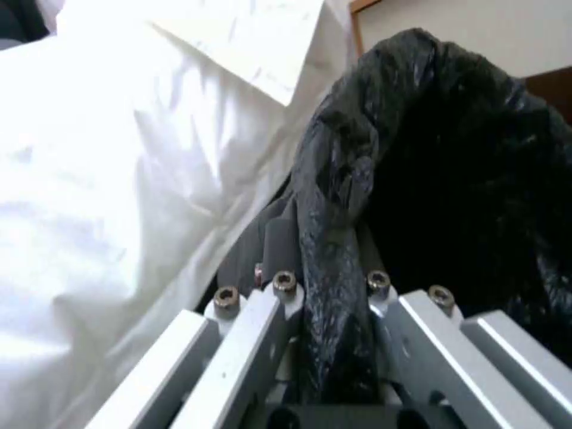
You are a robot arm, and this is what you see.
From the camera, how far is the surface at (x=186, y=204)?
30 cm.
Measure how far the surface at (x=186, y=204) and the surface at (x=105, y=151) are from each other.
8 cm.
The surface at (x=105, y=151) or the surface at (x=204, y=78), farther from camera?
The surface at (x=204, y=78).
